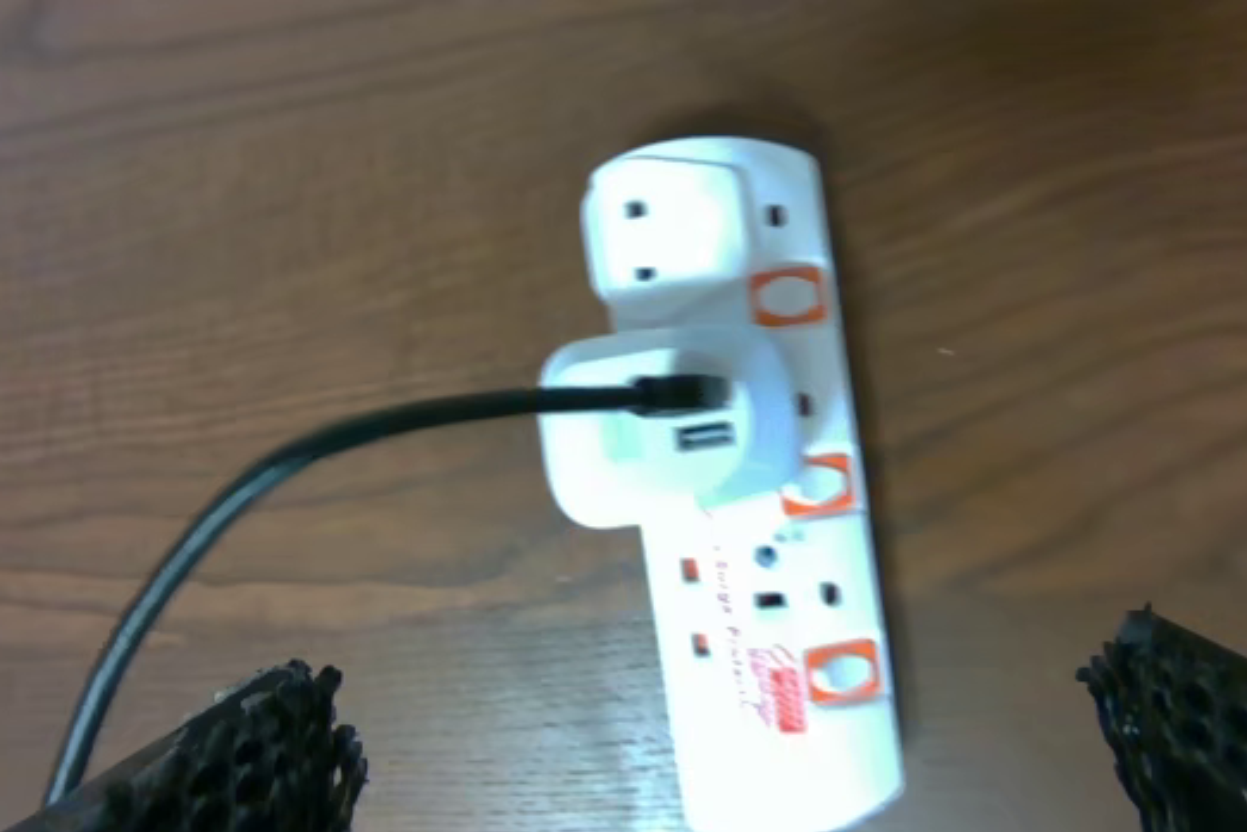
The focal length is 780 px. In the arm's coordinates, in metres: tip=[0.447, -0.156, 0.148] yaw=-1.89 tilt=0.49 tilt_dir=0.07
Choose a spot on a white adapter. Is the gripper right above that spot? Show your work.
White adapter: at (733, 480)
Where the gripper would land: (778, 558)
Offset right in the image ≈ -0.009 m
Offset up in the image ≈ 0.023 m
Image right, in the arm's axes = (cos(yaw), sin(yaw)) = (cos(-1.89), sin(-1.89)) = (-0.314, -0.949)
Image up, in the arm's axes = (-sin(yaw), cos(yaw)) = (0.949, -0.314)
Move = offset right * image right + offset up * image up = -0.009 * (-0.314, -0.949) + 0.023 * (0.949, -0.314) = (0.025, 0.001) m
Target = tip + move = (0.447, -0.156) + (0.025, 0.001) = (0.472, -0.155) m
Distance to move = sqrt(0.025^2 + 0.001^2) = 0.025 m
Lined up (within 0.02 m)? 0.025 >= 0.02, so no
